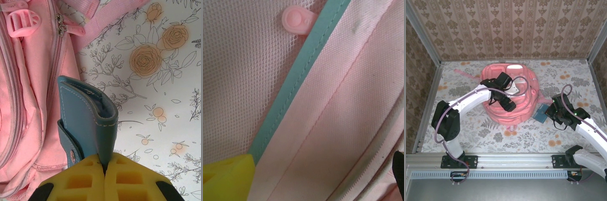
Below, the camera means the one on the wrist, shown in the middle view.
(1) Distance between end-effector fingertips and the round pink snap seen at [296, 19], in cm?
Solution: Looks like 7.9 cm.
